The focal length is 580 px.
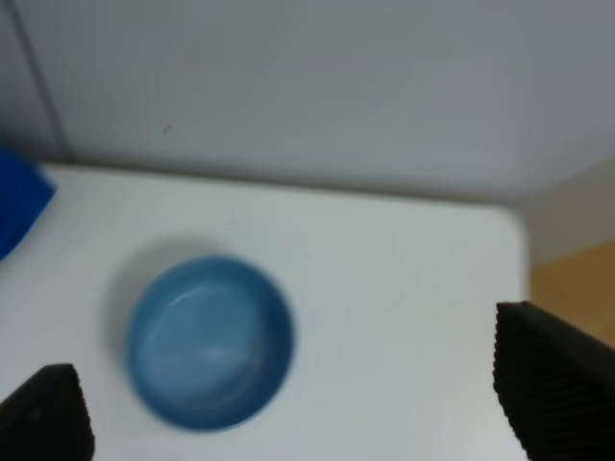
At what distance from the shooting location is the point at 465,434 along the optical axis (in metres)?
0.433

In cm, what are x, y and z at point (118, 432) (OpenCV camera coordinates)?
(-12.9, 13.7, 40.4)

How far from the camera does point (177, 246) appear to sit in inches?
17.58

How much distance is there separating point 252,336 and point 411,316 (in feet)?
0.413

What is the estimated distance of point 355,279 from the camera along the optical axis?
456mm

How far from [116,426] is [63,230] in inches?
5.88

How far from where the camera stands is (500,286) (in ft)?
1.540

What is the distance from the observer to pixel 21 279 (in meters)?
0.426

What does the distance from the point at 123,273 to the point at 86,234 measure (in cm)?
4.1

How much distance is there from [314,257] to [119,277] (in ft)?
0.488

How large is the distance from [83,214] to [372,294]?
9.09 inches

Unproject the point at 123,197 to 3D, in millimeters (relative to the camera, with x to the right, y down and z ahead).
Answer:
(-141, -29, 452)

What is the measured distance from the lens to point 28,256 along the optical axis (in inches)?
16.98

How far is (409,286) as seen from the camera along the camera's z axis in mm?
460

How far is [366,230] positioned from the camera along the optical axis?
46.9cm

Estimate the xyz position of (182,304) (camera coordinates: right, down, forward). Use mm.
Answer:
(-90, 52, 426)

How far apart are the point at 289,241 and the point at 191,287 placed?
0.085 meters

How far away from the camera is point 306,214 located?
46.7 centimetres
